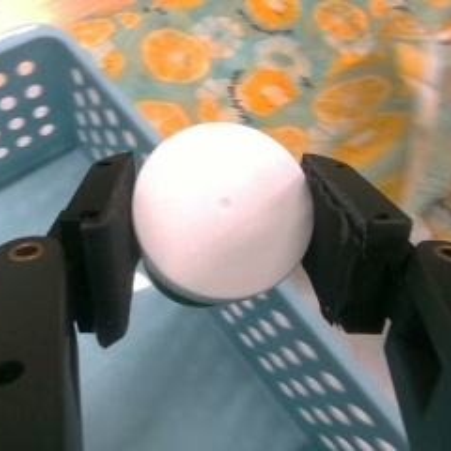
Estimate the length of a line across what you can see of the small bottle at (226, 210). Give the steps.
Real size ≈ 4.0 cm
Opposite edges: (133, 224), (310, 199)
Size in pixels = √((310 - 133)² + (224 - 199)²) = 179 px
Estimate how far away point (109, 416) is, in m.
0.202
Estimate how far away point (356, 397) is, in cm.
14.9
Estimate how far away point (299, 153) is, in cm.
27.5
